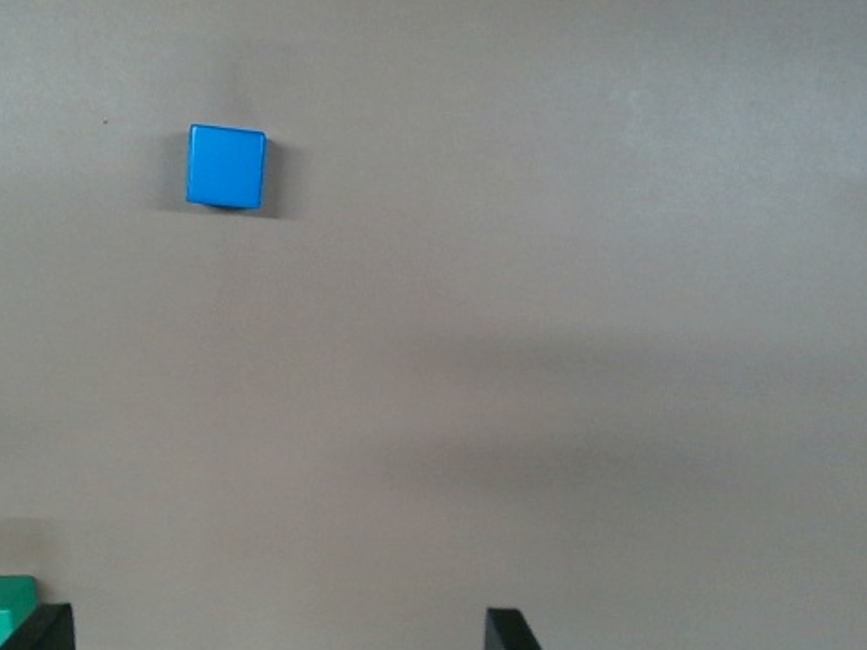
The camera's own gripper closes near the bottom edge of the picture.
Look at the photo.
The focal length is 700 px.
Q: I'd like the distance from the camera to the blue block @ (227, 157).
(A) 45.5 centimetres (B) 87.6 centimetres
A: A
Q: Determine the lateral and vertical displacement of the end effector required to align it with the blue block @ (227, 157) in the gripper frame.
(A) 5.6 centimetres to the right, then 16.5 centimetres down (B) 5.6 centimetres to the left, then 16.5 centimetres down (C) 5.6 centimetres to the left, then 16.5 centimetres up (D) 5.6 centimetres to the right, then 16.5 centimetres up
A: C
